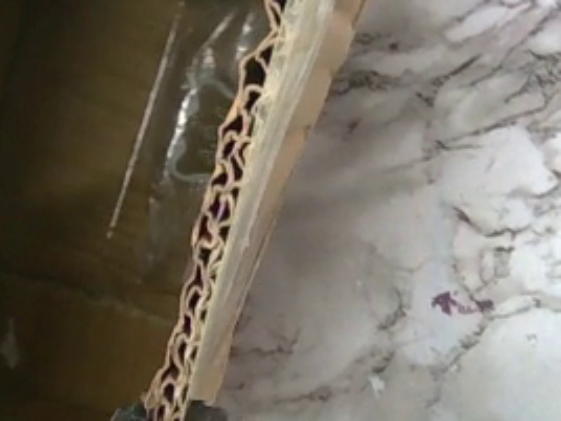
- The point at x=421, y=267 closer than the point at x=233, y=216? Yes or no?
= no
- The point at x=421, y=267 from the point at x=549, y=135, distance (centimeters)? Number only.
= 7
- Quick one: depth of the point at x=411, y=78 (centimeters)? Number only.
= 35
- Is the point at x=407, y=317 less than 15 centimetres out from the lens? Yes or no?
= no
